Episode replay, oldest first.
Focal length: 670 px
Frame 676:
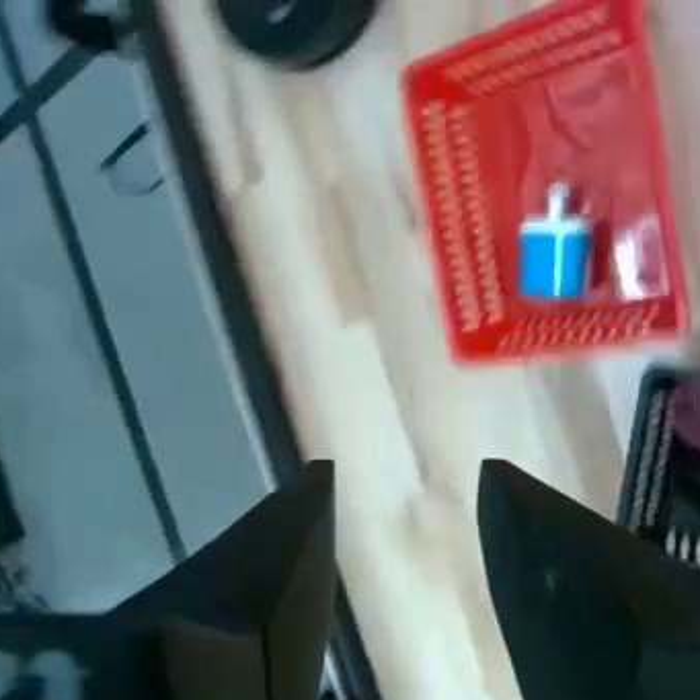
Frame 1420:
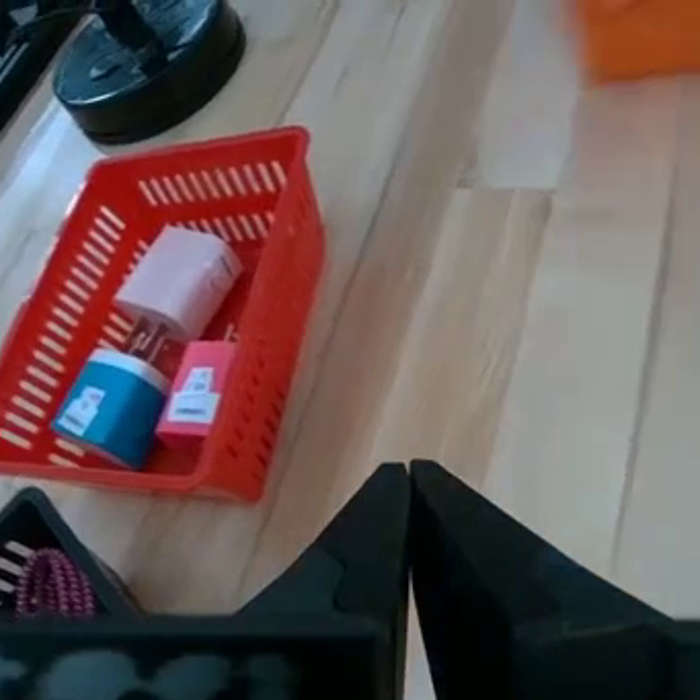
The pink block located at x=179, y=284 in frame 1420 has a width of 4.3 cm.
